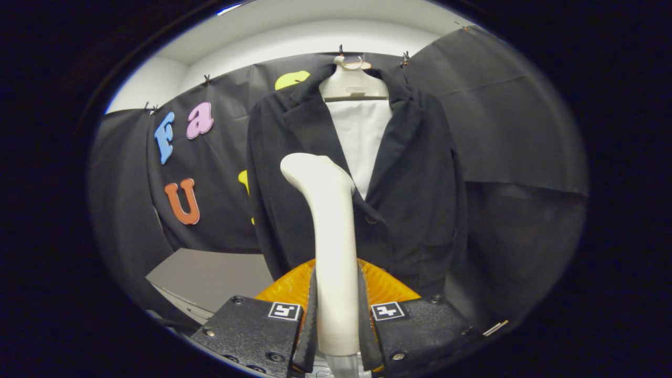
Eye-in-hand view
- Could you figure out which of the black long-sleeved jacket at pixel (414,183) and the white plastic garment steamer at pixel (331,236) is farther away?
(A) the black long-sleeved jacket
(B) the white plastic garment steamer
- (A) the black long-sleeved jacket
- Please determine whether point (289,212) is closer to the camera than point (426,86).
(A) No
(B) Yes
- (B) Yes
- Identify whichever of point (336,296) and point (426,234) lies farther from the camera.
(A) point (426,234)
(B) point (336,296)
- (A) point (426,234)
